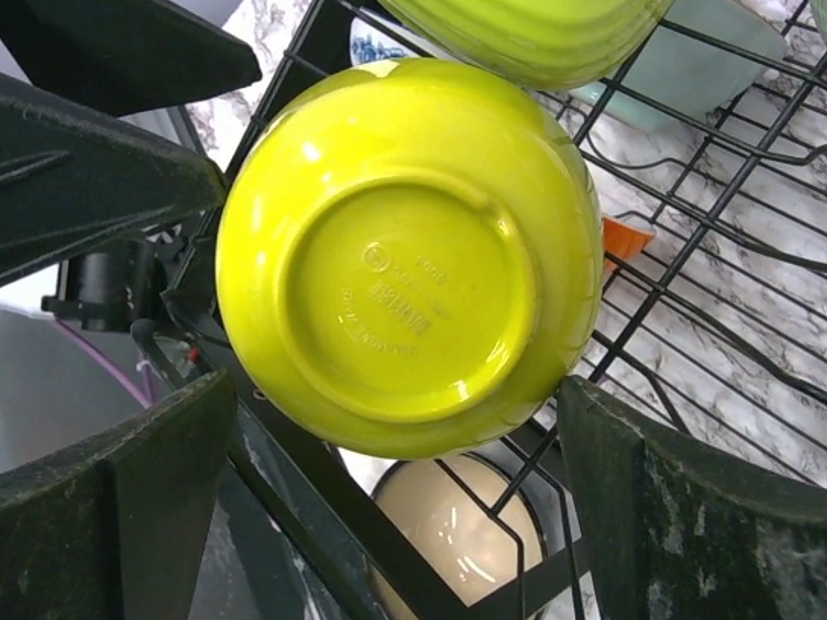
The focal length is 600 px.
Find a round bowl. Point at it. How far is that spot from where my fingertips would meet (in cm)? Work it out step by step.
Where the fingertips would meet: pixel (392, 388), depth ≈ 14.9 cm
Round bowl: pixel (408, 252), depth ≈ 12.4 cm
Ahead = object depth - fingertip depth = 12.4 - 14.9 = -2.5 cm
Right of the fingertips ≈ 0.4 cm
Down from the fingertips ≈ -3.2 cm
Straight-line distance = √(ahead² + right² + down²) = √((-2.5)² + 0.4² + (-3.2)²) = 4.1 cm
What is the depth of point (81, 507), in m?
0.08
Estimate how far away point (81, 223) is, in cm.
14.7
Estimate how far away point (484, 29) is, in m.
0.15
